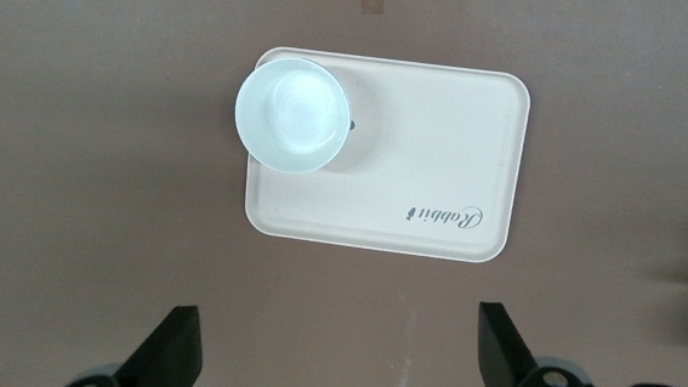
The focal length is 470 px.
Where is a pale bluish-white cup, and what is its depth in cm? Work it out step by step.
Position in the image: (293, 117)
Opposite edges: (236, 115), (350, 115)
Apparent span = 350 - 236 = 114 px
Real span ~ 11.8 cm
Depth = focal length * real span / apparent span = 470 * 11.8 / 114 = 48.6 cm
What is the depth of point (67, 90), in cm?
55.2
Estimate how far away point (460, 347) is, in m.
0.575
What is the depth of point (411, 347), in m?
0.579
